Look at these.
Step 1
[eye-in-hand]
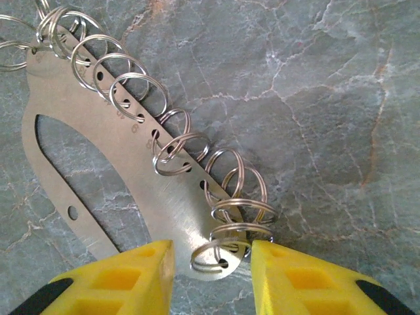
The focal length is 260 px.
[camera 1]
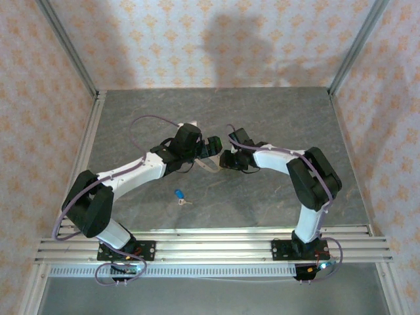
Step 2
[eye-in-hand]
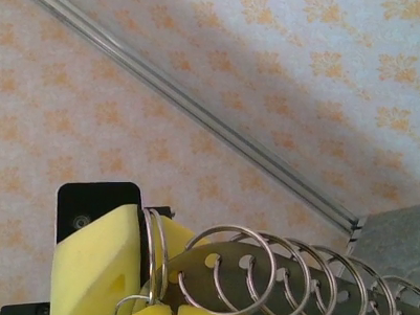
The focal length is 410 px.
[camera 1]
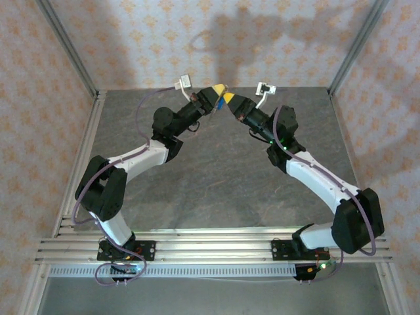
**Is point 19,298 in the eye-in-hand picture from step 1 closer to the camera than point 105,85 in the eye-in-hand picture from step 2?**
yes

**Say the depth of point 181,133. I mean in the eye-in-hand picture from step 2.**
822 mm

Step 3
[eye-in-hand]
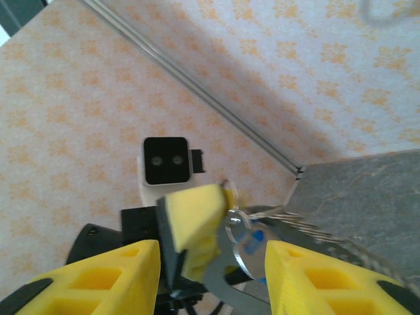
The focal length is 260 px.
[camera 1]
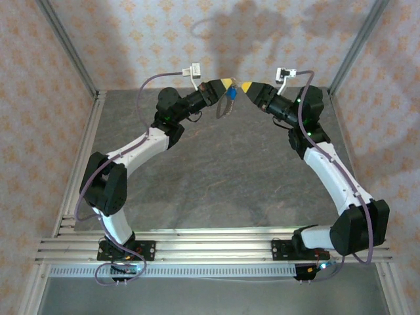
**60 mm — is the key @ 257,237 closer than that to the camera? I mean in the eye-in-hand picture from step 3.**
no

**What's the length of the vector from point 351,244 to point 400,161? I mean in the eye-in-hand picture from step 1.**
31 mm

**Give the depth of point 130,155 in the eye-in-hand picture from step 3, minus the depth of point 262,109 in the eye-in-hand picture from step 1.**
676 mm

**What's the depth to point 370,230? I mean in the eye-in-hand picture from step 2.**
774 mm

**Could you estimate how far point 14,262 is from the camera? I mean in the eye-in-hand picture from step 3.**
645 mm

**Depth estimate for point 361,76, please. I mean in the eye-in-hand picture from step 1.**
78 mm

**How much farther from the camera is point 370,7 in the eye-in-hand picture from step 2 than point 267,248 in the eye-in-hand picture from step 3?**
402 mm

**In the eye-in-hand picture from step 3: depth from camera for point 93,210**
717 mm

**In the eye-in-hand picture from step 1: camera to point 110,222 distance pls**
128 mm

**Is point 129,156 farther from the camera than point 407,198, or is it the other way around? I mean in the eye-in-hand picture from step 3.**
point 129,156

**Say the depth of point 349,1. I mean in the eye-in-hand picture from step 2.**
497 mm

